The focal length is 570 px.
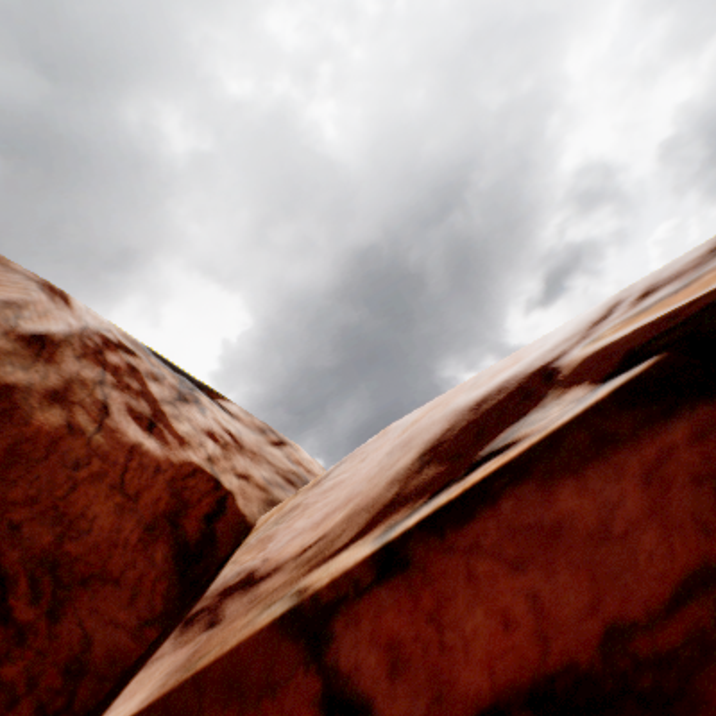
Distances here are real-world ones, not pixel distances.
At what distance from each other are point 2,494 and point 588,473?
5150 millimetres

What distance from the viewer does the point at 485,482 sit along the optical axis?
345cm

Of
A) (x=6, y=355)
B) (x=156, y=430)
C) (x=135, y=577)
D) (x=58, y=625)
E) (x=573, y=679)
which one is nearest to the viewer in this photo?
(x=573, y=679)

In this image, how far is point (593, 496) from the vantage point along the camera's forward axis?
3.08 meters

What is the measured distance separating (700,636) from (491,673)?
3.20ft

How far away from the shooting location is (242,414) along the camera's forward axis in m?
9.79

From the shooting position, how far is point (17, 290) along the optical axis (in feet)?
23.2

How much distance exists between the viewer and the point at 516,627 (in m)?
2.89

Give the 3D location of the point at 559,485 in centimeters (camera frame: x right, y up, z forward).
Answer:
(112, -74, 321)

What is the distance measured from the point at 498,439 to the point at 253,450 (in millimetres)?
5545

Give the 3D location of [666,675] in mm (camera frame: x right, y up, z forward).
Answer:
(1385, -1438, 2489)

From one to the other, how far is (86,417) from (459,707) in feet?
17.4

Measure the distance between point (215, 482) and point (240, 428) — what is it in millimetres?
1986

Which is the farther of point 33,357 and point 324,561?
point 33,357

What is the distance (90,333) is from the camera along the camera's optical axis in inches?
300

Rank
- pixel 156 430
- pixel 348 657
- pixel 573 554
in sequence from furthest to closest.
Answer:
pixel 156 430, pixel 348 657, pixel 573 554

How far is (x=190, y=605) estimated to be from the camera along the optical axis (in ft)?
19.1

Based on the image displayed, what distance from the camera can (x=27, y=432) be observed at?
223 inches

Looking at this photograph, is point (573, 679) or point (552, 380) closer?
point (573, 679)

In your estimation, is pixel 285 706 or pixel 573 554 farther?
pixel 285 706

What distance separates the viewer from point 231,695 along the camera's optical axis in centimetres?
352

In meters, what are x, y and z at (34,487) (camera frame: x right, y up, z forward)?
(-3.28, -1.33, 5.50)

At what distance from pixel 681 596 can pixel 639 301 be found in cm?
262
